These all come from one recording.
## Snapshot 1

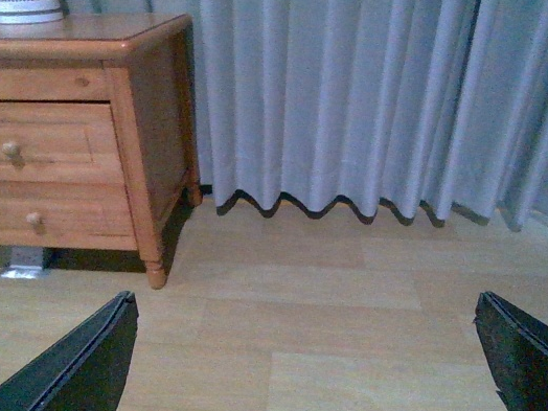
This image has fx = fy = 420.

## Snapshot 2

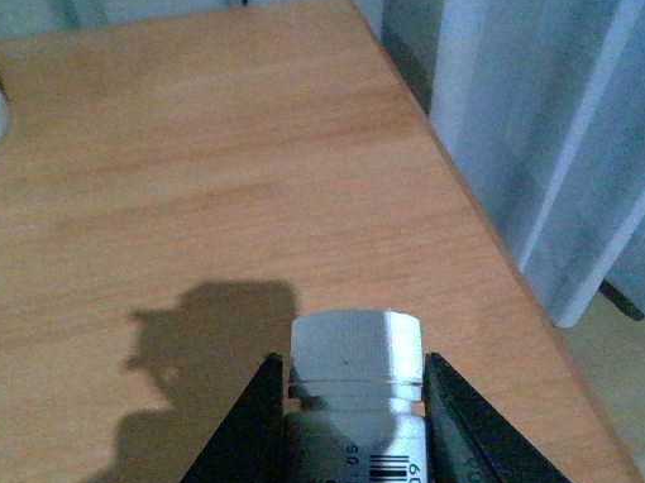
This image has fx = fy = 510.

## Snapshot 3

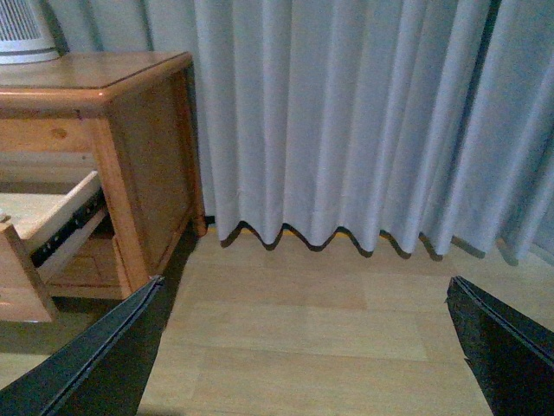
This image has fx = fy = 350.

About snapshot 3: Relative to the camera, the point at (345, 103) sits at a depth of 0.784 m.
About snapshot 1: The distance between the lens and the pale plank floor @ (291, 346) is 0.770 m.
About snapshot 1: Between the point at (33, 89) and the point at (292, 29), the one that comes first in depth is the point at (33, 89).
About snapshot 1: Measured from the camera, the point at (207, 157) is 1.066 m away.
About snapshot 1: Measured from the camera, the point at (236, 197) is 1.239 m away.
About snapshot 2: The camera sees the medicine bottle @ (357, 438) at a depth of 0.080 m.
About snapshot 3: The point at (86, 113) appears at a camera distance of 0.471 m.
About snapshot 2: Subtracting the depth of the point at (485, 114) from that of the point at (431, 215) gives -0.264 m.
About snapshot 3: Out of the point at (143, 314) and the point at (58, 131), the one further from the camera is the point at (58, 131).
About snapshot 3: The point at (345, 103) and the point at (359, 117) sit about 0.054 m from each other.
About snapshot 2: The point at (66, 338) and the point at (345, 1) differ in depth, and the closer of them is the point at (66, 338).
